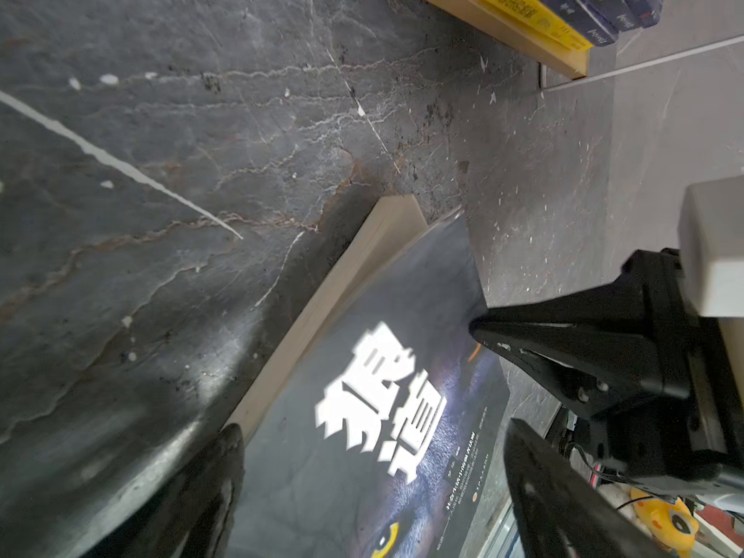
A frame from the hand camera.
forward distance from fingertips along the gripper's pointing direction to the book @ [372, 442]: 0.028 m.
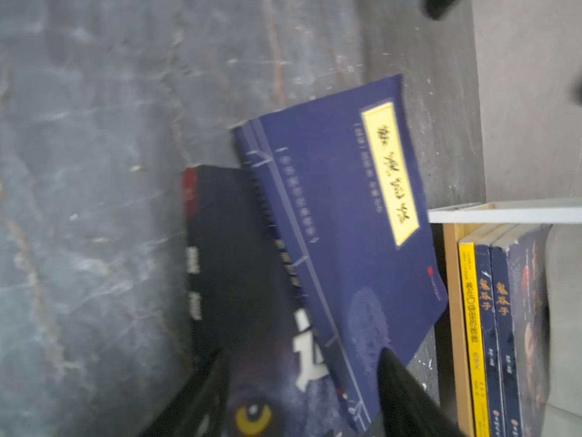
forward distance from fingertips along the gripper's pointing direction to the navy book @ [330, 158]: 0.074 m.
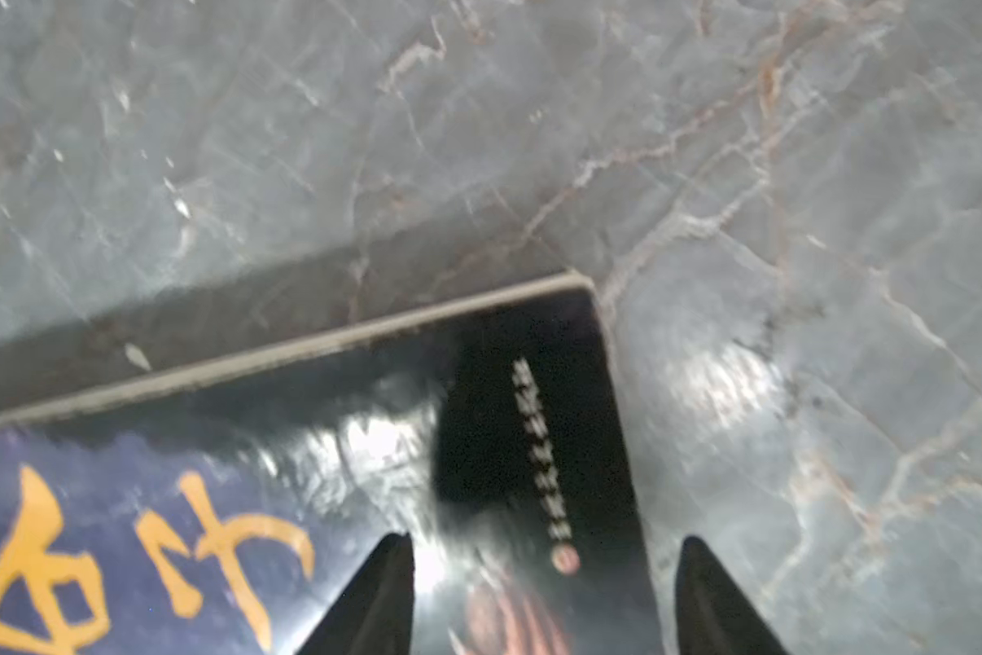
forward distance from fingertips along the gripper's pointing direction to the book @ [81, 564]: 0.009 m.
